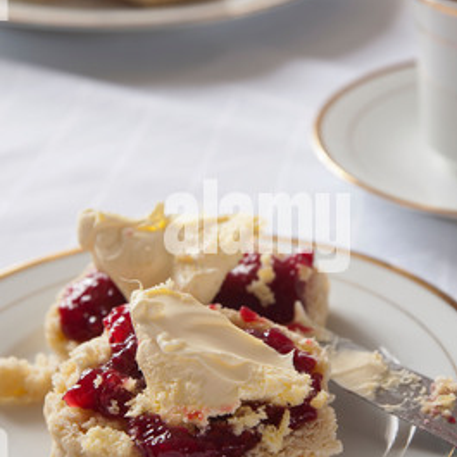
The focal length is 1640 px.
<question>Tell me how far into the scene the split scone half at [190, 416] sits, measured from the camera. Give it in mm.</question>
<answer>415 millimetres.</answer>
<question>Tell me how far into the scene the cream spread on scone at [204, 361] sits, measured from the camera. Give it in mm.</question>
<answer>417 millimetres.</answer>
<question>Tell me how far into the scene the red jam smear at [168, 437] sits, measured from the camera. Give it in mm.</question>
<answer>416 millimetres.</answer>
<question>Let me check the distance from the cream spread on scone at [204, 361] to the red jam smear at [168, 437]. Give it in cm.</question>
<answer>2.1 centimetres.</answer>
